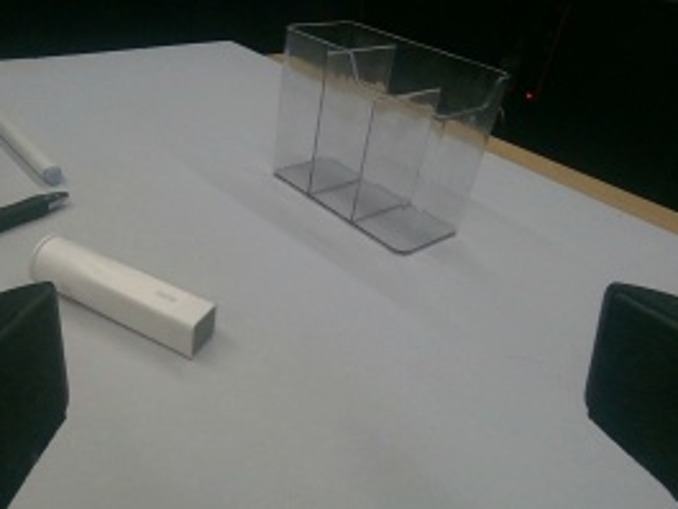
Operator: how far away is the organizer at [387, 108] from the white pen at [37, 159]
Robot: 22.3 cm
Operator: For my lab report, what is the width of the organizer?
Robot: 13.1 cm
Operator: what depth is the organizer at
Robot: 29.8 cm
